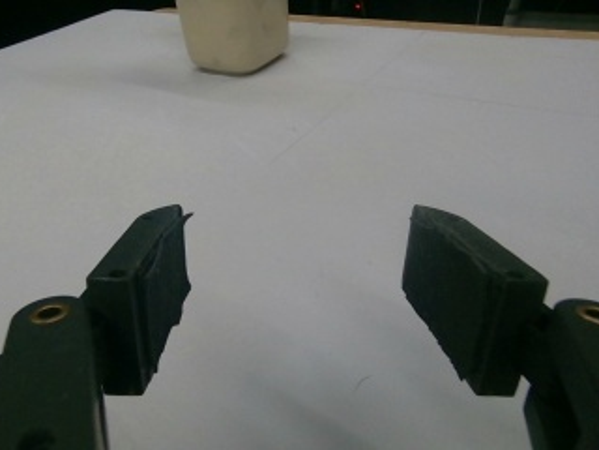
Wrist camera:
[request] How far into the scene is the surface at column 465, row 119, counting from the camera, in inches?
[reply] The depth is 10.9 in.
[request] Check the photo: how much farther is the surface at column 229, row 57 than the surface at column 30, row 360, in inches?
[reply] Something like 11.6 in.
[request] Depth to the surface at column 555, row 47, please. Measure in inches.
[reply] Roughly 14.2 in from the viewpoint.
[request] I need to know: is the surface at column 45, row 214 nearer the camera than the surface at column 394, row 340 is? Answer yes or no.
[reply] no
